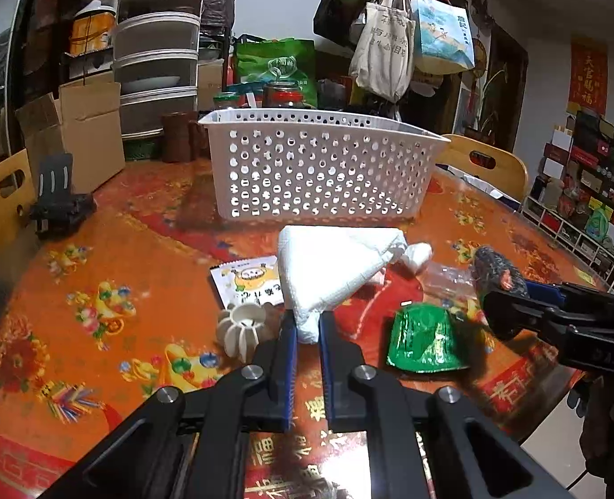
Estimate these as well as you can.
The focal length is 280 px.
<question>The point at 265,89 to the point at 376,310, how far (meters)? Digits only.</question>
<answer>0.747</answer>
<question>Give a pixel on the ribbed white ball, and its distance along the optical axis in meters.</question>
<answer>243,327, 0.150 m</answer>
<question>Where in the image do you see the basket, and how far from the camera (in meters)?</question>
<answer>314,167, 0.282 m</answer>
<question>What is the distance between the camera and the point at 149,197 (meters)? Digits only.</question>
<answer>0.376</answer>
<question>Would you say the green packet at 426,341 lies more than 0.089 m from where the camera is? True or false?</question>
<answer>true</answer>
